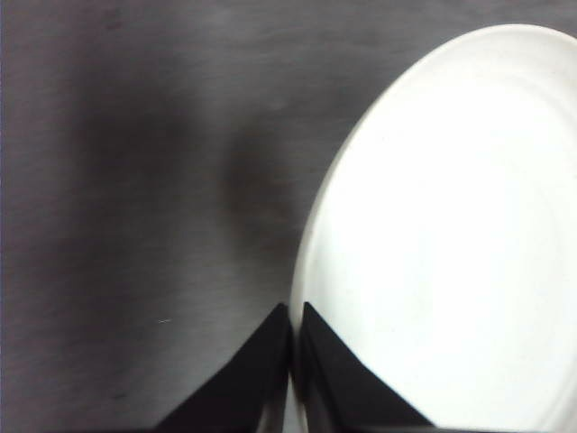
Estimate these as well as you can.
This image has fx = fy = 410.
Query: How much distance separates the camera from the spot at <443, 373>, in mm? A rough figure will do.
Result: The spot at <443, 373> lies at roughly 154 mm from the camera.
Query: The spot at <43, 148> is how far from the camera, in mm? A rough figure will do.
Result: The spot at <43, 148> is at a depth of 252 mm.
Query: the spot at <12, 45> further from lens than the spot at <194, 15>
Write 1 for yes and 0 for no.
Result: 0
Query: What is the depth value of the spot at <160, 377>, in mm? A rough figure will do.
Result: The z-distance from the camera to the spot at <160, 377> is 244 mm.
